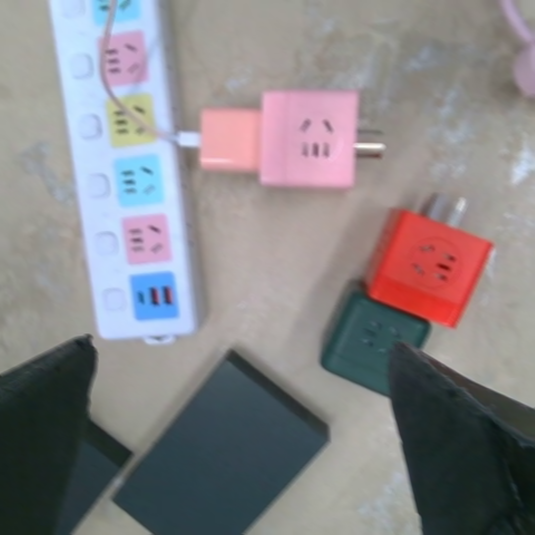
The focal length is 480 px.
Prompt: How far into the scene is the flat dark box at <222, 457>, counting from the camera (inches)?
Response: 14.5

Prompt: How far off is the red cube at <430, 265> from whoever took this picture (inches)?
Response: 11.5

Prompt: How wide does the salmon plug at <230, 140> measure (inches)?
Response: 1.6

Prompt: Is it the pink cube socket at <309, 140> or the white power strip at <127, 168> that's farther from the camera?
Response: white power strip

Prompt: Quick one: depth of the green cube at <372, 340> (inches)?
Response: 12.1

